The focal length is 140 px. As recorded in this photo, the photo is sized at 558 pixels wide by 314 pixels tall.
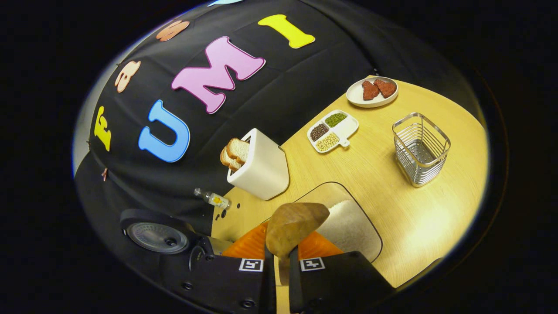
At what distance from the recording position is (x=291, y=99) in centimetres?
58.2

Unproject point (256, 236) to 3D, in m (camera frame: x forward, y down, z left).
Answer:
(0.105, 0.075, 0.020)

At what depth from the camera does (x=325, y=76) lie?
0.544m

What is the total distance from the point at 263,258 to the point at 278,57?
2.316ft

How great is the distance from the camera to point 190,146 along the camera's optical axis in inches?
23.10

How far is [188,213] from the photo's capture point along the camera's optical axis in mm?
774

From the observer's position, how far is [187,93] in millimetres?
447

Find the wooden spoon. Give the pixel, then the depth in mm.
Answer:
(294,226), 85 mm

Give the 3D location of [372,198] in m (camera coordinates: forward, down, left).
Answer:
(0.223, 0.084, -0.185)

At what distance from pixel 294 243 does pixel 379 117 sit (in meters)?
0.410

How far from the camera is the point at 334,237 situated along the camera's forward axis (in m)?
0.218

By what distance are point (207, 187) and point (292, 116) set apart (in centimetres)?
64.2

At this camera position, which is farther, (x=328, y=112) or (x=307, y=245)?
(x=328, y=112)

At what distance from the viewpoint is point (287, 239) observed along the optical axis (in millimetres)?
84

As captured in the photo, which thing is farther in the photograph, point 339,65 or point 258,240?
point 339,65

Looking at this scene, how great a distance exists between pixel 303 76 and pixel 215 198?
2.457 ft

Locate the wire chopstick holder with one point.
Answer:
(420, 148)

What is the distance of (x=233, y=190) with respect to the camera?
69.7cm

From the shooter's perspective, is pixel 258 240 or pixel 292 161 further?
pixel 292 161
